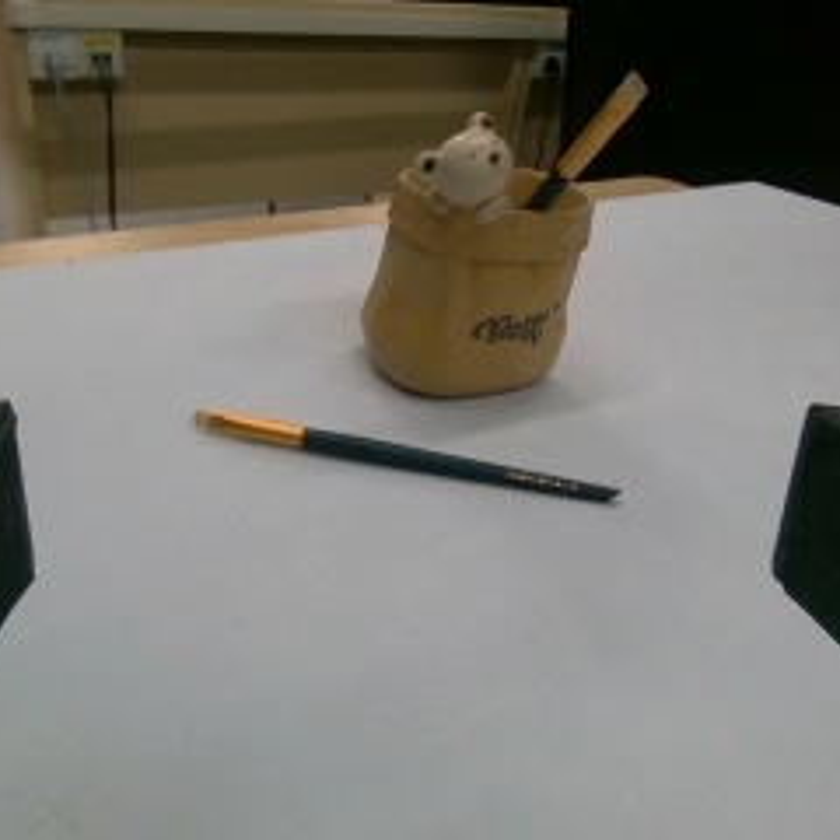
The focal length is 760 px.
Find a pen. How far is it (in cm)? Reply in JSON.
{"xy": [278, 432], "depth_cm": 27.1}
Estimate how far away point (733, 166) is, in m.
1.293
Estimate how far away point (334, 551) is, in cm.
22.8
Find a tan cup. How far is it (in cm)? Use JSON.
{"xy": [467, 295], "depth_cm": 28.2}
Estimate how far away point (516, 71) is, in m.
1.826
